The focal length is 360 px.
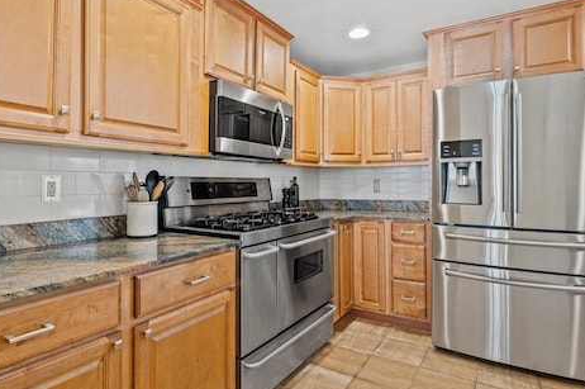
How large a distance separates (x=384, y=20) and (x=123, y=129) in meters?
1.95

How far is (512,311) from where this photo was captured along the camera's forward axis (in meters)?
2.32

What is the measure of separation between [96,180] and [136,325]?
0.86 meters

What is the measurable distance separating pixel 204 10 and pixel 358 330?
2.55 m

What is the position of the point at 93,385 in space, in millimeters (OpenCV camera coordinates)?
(-648, 619, 1199)

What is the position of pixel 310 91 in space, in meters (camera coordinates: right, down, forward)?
(0.16, -0.92, 3.20)

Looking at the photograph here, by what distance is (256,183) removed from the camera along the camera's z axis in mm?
2922

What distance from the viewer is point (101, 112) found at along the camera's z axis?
154cm

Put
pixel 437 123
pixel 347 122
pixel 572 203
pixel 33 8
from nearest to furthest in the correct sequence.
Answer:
pixel 33 8, pixel 572 203, pixel 437 123, pixel 347 122

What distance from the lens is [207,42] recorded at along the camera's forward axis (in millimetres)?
2001

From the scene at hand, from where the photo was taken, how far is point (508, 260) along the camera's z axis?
2314 mm

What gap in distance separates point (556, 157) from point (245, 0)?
212 cm

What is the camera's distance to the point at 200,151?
2.03 m

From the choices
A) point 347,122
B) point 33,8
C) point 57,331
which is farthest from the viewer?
point 347,122

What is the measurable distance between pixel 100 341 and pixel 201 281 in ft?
1.49

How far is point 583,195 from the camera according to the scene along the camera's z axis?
211 cm

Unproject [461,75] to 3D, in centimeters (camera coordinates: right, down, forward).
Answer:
(120, -85, 257)

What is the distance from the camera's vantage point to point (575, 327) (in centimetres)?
218

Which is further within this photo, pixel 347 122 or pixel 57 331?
pixel 347 122

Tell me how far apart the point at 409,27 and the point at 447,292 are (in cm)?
192

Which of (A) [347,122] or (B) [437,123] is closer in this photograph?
(B) [437,123]

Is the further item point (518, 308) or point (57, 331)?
point (518, 308)

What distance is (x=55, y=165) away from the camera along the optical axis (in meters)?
1.67
